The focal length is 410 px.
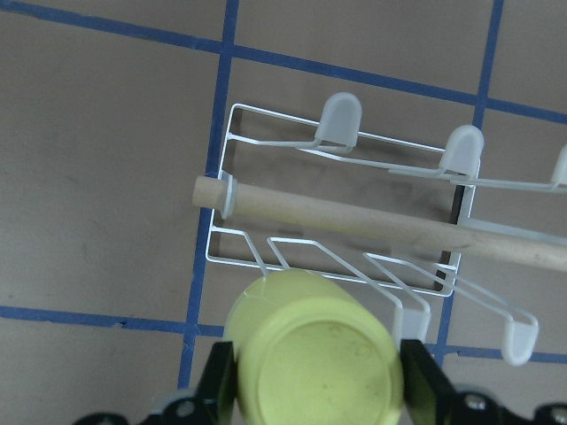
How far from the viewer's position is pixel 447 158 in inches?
8.41

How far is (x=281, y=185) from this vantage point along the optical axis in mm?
358

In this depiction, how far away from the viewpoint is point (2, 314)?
33.3 centimetres

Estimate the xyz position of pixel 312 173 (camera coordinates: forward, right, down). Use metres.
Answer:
(0.362, 0.024, -0.035)

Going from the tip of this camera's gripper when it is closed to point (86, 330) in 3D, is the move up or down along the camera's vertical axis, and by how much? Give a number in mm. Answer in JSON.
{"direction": "down", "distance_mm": 41}

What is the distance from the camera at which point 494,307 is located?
40.4cm

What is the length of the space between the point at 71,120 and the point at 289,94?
17.7 cm

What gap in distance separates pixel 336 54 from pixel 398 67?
0.189 ft

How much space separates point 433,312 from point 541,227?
13.8cm

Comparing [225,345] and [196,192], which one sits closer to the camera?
[225,345]

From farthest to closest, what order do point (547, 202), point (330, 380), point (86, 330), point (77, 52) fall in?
point (547, 202), point (86, 330), point (77, 52), point (330, 380)

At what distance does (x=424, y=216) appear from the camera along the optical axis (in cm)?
38.4

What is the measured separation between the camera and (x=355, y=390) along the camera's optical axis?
0.458 ft

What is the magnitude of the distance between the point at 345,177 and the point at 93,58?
22.7 centimetres

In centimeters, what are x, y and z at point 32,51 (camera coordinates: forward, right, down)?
(31.6, -19.5, -12.4)

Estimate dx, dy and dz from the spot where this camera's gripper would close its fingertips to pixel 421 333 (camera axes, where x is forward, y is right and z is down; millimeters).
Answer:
(62, 62, 8)

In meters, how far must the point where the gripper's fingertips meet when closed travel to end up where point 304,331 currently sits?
0.027

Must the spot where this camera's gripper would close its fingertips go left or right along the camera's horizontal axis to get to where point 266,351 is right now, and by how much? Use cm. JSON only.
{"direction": "left", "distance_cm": 1.8}

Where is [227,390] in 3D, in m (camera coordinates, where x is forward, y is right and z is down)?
(0.119, -0.017, 0.051)

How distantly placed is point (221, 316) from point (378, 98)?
0.237m

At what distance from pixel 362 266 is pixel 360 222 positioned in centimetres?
19.6

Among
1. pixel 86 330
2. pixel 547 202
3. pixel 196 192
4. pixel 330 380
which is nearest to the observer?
pixel 330 380

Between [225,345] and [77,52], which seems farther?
[77,52]

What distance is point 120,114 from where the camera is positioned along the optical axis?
1.088 feet

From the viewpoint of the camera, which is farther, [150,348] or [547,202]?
[547,202]

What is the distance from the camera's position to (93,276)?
341 millimetres

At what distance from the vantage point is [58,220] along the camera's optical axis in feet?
1.091
